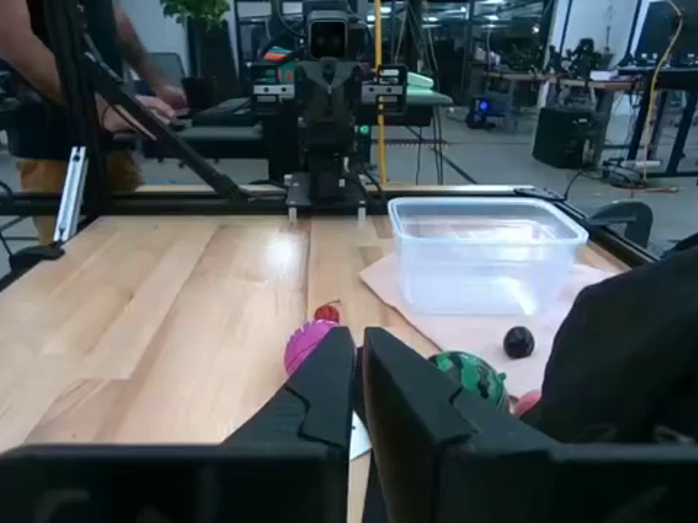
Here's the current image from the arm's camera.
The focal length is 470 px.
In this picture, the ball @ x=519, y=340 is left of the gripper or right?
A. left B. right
B

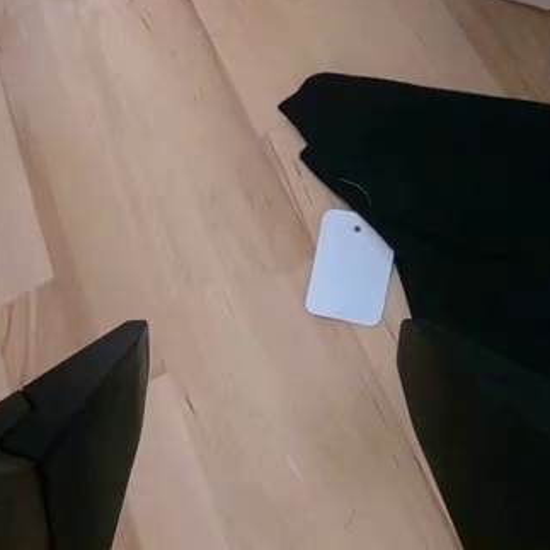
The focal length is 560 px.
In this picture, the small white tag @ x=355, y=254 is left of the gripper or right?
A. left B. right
B

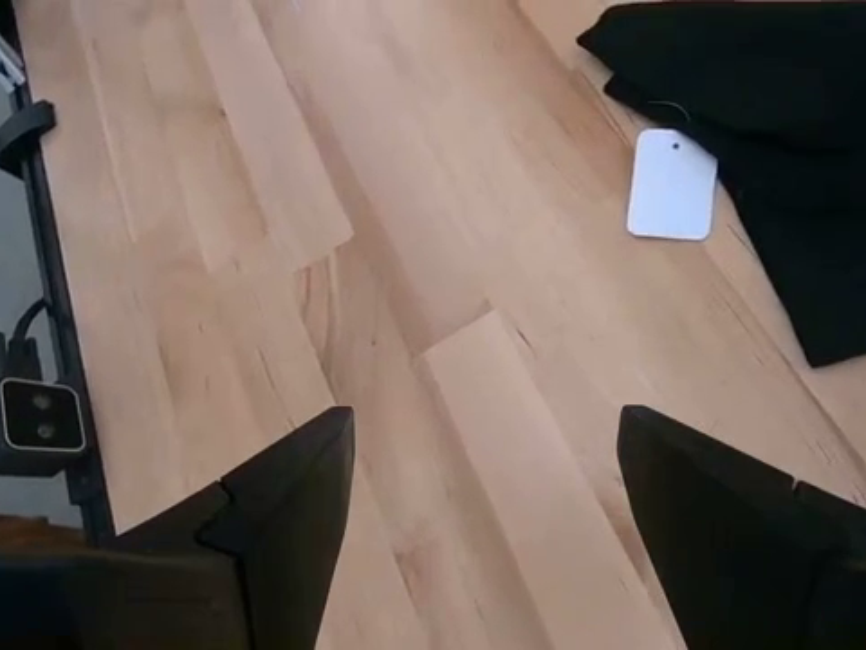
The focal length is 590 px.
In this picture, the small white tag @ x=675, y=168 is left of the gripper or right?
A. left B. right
B

